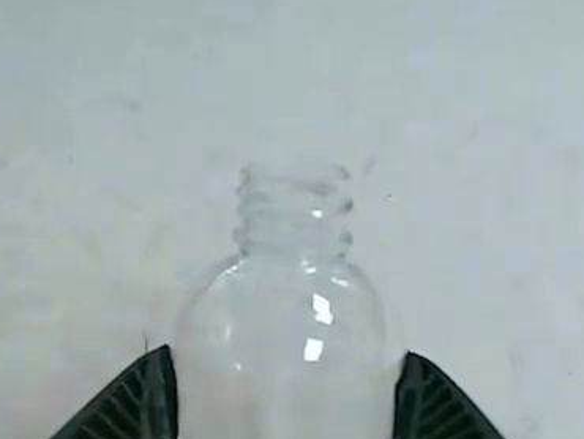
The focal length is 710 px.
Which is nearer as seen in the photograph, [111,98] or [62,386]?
[62,386]

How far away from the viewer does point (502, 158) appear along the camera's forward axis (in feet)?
0.880

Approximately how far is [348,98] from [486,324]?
0.118 metres

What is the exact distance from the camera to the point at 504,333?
0.717 ft

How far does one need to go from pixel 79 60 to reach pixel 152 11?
1.78 inches

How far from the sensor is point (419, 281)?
23.3cm

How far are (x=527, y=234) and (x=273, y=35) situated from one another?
0.150 meters

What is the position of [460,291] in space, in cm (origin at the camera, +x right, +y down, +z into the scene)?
(5.5, 2.3, 23.0)

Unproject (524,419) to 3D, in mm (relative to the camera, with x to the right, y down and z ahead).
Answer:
(67, 57, 200)

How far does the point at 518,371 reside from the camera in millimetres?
210

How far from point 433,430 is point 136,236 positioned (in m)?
0.167

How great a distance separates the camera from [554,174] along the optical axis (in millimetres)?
262

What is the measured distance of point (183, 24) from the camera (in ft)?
1.110

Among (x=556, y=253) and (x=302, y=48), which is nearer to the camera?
(x=556, y=253)

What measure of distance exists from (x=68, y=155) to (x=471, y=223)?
157mm

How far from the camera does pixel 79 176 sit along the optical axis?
27.7cm

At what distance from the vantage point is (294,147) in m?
0.279

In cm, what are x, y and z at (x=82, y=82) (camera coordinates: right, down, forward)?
(-9.1, -5.9, 31.5)

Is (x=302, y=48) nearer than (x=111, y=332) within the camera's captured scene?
No

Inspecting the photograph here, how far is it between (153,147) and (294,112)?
0.190ft

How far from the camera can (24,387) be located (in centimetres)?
21.7
